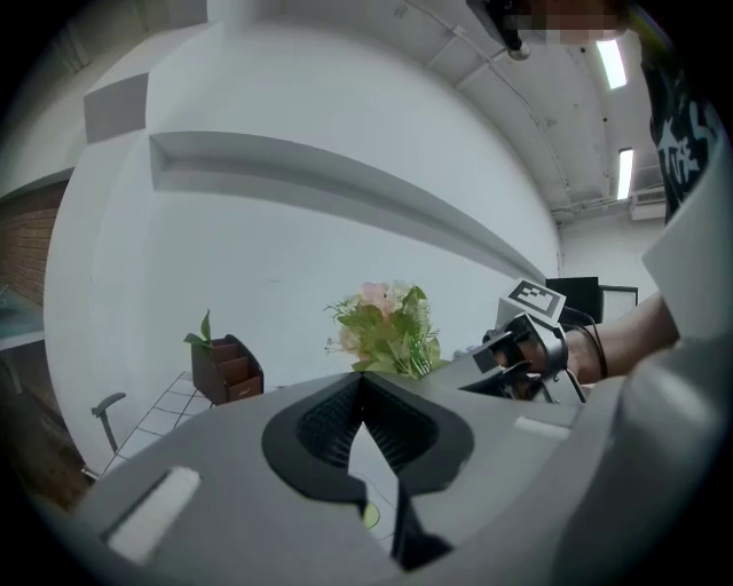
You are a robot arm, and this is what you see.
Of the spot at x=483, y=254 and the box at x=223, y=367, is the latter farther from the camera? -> no
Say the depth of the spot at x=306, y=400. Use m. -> It's 0.071 metres away.
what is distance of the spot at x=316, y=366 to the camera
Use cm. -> Close to 62.0 centimetres.
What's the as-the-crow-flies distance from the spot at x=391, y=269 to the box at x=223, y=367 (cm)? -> Roughly 68.1 centimetres.
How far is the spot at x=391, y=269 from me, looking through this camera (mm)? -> Roughly 764 millimetres from the viewpoint.
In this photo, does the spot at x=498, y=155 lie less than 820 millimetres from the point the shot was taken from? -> no
